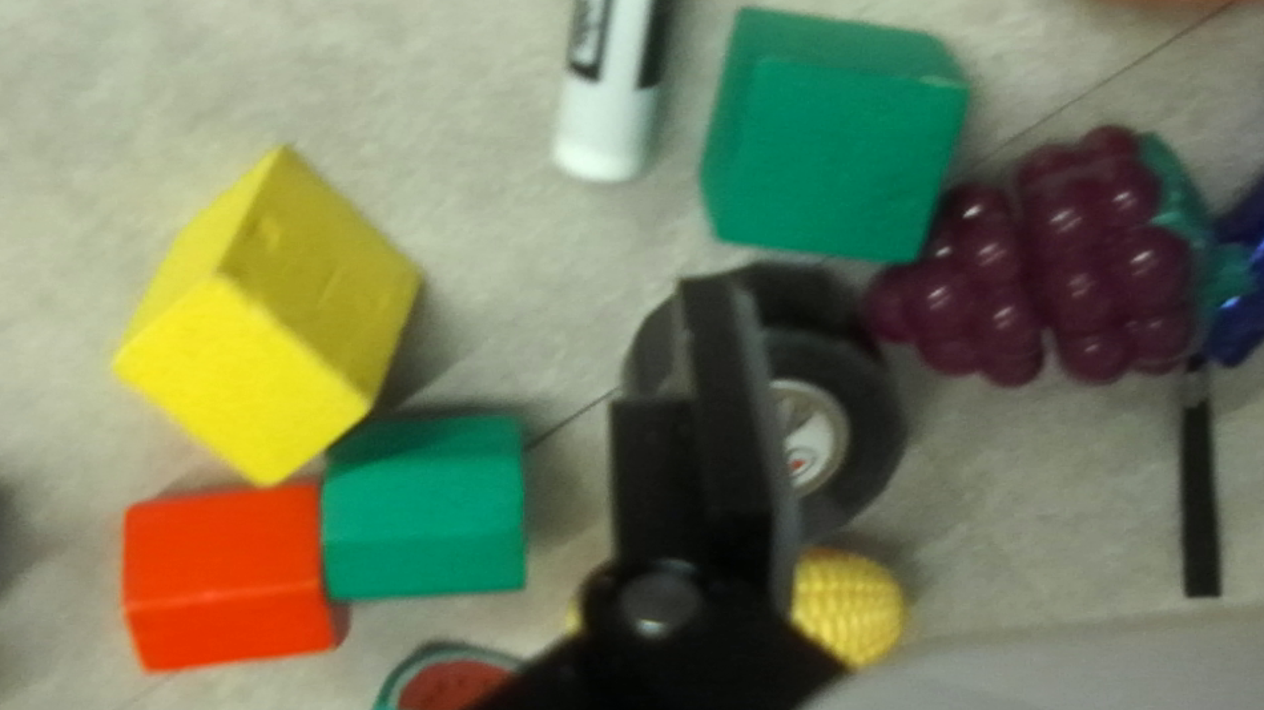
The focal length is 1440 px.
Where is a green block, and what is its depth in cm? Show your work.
Location: (840, 115)
Opposite edges: (713, 120), (951, 155)
Size in the image = sqrt((951 - 713)^2 + (155 - 120)^2) = 241 px
Physical size ≈ 4.4 cm
Distance from the camera = focal length * physical size / size in the image = 1440 * 4.4 / 241 = 26.3 cm
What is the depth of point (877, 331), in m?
0.29
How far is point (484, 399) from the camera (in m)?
0.31
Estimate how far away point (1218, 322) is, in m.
0.29
